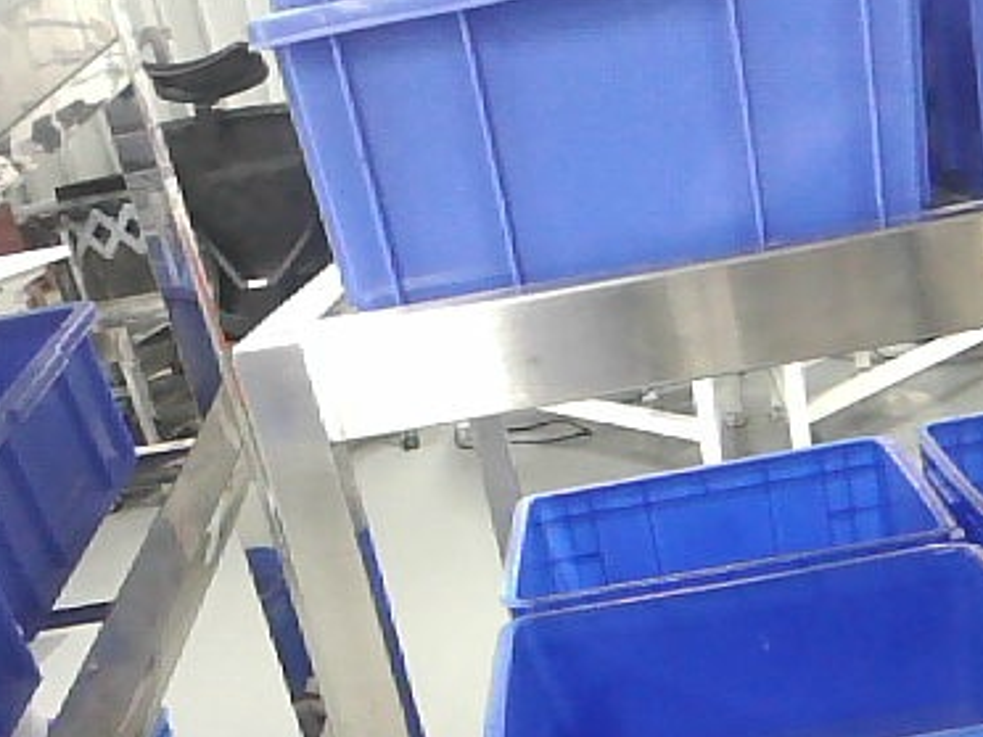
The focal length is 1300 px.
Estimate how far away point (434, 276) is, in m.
0.712
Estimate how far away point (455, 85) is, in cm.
67.5
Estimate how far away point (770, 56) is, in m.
0.666
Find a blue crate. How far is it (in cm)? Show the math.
Position in the image: (500, 130)
Endpoints: (302, 143), (923, 143)
Size in pixels = 923 - 302 = 621 px
Physical size ≈ 32.5 cm
Distance = focal length * physical size / size in pixels = 1300 * 32.5 / 621 = 68.0 cm
